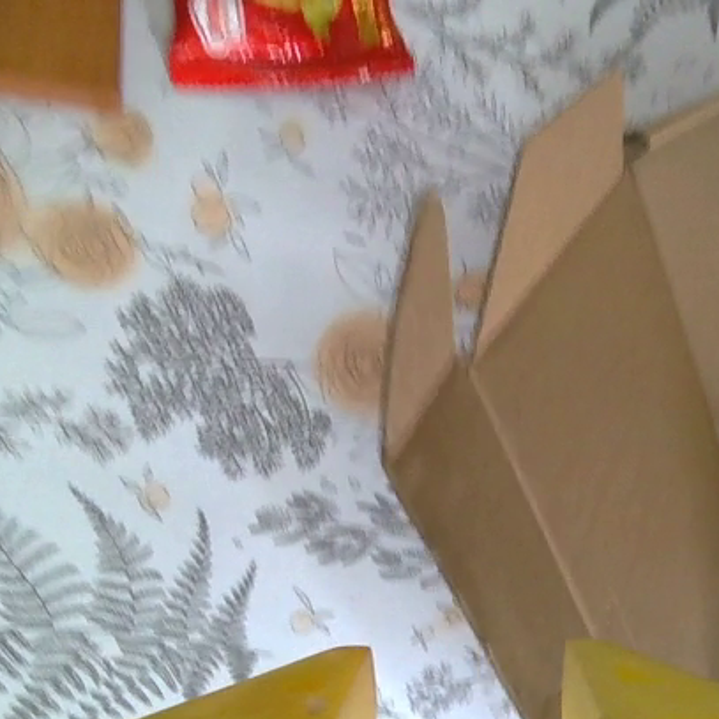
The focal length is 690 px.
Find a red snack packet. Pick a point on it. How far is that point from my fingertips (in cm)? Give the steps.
Where the fingertips would meet: at (471, 676), depth ≈ 9.4 cm
Red snack packet: at (230, 43), depth ≈ 23.4 cm
Ahead = object depth − fingertip depth = 23.4 − 9.4 = 14.0 cm
Right of the fingertips ≈ -8.0 cm
Down from the fingertips ≈ -16.5 cm
Total distance = √(ahead² + right² + down²) = √(14.0² + (-8.0)² + (-16.5)²) = 23.1 cm
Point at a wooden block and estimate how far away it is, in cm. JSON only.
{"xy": [34, 48], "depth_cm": 20.9}
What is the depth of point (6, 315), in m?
0.23
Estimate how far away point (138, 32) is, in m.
0.23
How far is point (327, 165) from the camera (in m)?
0.26
